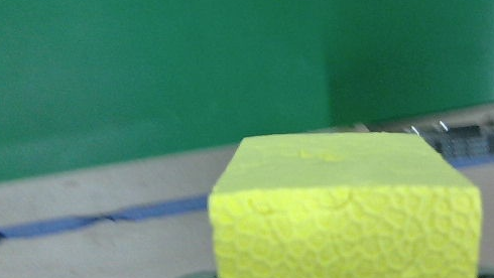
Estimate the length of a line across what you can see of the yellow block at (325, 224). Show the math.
Physical size ≈ 6.5 cm
Edges: (212, 224), (480, 224)
Apparent size = 480 − 212 = 268 px
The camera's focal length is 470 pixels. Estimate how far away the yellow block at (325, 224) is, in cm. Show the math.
Distance from the camera = focal length × physical size / apparent size = 470 × 6.5 / 268 = 11.4 cm
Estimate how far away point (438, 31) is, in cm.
21.5
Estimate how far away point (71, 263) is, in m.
0.294
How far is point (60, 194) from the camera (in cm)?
29.0
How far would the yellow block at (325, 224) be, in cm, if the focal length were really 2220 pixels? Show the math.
Distance from the camera = focal length × physical size / apparent size = 2220 × 6.5 / 268 = 53.8 cm
